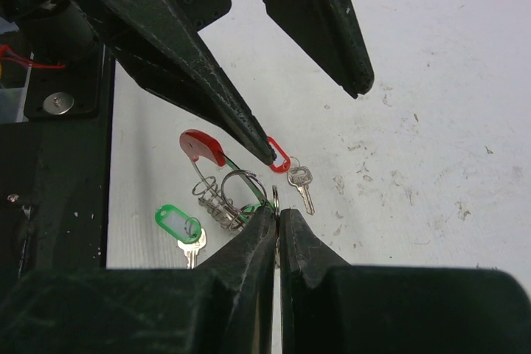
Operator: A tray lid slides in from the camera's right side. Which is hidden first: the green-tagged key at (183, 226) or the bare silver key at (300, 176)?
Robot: The bare silver key
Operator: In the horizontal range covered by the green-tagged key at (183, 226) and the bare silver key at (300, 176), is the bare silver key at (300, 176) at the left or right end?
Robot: Right
